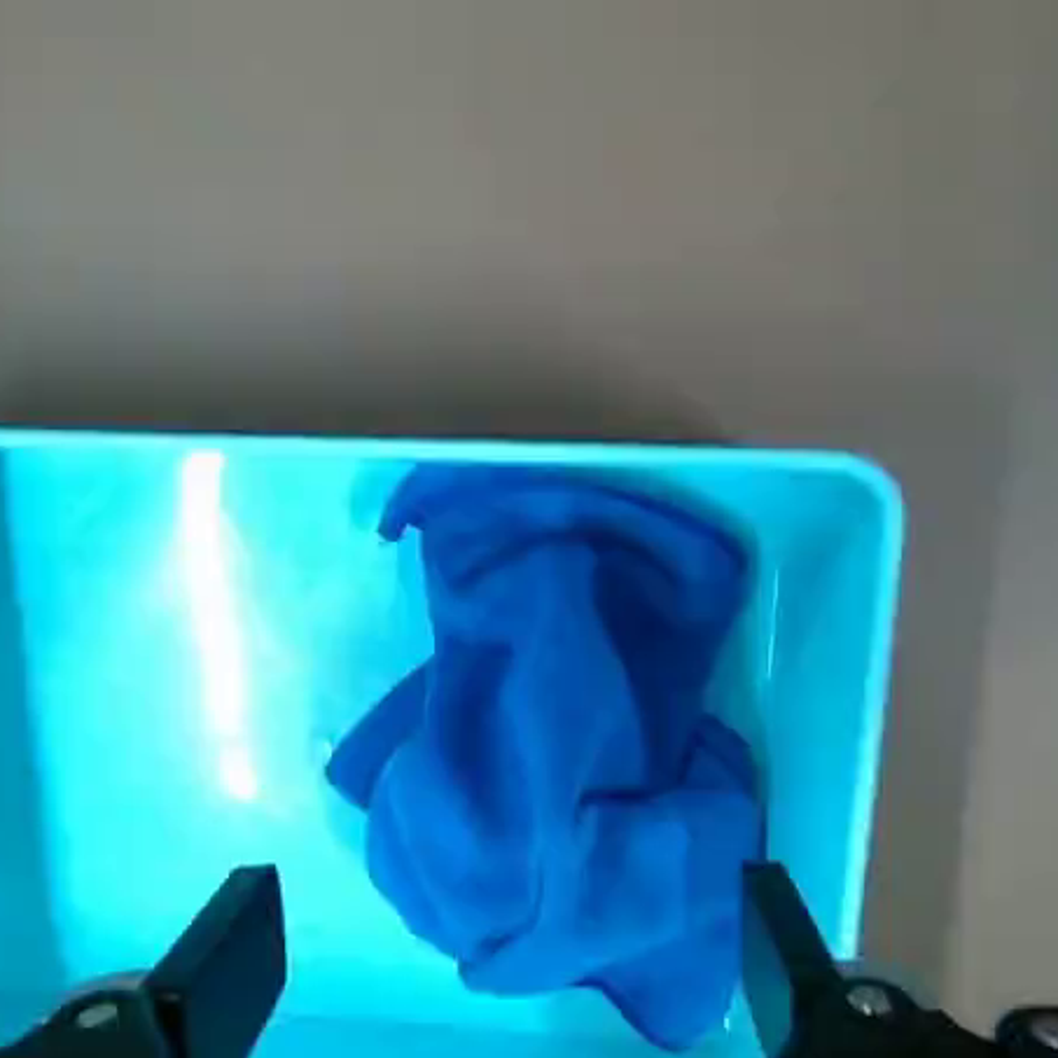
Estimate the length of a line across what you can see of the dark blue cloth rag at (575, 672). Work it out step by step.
True size ≈ 14.9 cm
Edge pixels: (505, 993), (616, 488)
Apparent size = √((616 − 505)² + (993 − 488)²) = 517 px
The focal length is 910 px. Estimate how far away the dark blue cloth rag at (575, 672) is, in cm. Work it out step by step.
Depth = focal length × true size / apparent size = 910 × 14.9 / 517 = 26.2 cm
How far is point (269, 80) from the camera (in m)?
0.28
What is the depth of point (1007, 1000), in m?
0.33
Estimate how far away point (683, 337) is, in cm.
28.7
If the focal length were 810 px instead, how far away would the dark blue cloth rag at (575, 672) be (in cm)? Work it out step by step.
Depth = focal length × true size / apparent size = 810 × 14.9 / 517 = 23.3 cm
